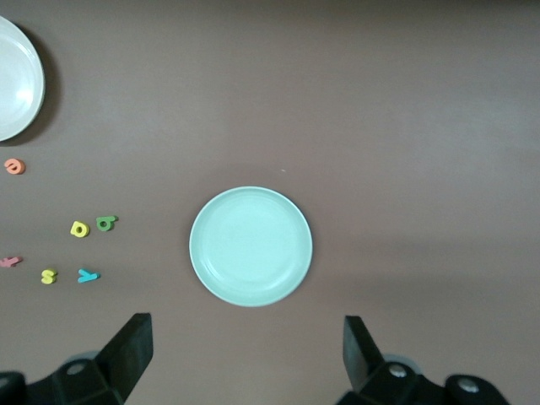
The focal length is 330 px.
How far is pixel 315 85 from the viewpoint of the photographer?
52.3cm

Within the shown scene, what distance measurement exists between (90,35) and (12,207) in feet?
1.05

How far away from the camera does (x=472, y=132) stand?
0.53m

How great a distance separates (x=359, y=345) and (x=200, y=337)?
1.683ft

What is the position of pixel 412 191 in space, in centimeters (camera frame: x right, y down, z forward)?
(23.2, -2.0, 53.9)

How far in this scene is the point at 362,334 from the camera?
0.13 metres

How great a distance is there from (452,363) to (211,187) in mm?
520

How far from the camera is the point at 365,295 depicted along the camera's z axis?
1.834ft

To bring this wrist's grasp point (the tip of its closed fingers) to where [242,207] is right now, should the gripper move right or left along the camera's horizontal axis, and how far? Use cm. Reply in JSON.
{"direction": "left", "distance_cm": 3.8}

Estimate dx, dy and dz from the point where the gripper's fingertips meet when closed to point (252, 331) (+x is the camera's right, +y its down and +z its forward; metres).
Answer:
(-0.023, 0.163, 0.406)

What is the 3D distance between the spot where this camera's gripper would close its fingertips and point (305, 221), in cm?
36.4

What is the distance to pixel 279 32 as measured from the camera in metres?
0.52

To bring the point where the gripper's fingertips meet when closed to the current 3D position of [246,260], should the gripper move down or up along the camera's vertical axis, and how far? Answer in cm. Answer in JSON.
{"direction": "down", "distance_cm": 3.5}

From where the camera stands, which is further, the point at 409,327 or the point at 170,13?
the point at 409,327

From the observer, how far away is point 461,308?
0.56 metres

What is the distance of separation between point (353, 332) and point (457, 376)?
0.132 ft

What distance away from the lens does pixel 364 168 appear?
1.760 ft

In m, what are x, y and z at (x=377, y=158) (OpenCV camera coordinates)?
(0.173, -0.075, 0.534)

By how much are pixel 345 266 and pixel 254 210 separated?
18.1 centimetres

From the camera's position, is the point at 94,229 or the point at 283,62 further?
the point at 94,229

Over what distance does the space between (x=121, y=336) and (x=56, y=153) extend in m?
0.53

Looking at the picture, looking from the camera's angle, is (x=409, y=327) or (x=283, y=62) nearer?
(x=283, y=62)

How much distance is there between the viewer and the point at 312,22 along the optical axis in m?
0.51

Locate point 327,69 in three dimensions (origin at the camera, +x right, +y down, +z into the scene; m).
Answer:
(0.089, -0.215, 0.520)

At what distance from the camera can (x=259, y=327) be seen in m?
0.57
